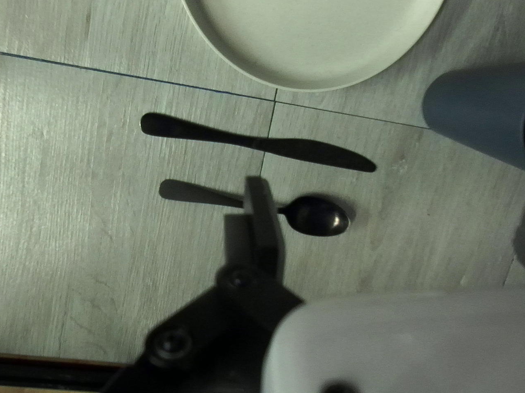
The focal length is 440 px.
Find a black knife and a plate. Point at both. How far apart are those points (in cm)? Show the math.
Black knife: pixel (165, 126), depth ~ 42.1 cm
Plate: pixel (311, 29), depth ~ 40.9 cm
Gap in the image plane ~ 16.1 cm
Depth gap = 42.1 - 40.9 = 1.2 cm
Total distance = sqrt(gap in the image plane**2 + depth gap**2) = sqrt(16.1**2 + 1.2**2) = 16.1 cm
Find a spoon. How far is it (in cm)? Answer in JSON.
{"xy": [316, 217], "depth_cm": 45.7}
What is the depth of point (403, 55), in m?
0.427
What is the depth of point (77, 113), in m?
0.410
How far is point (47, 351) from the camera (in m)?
0.470
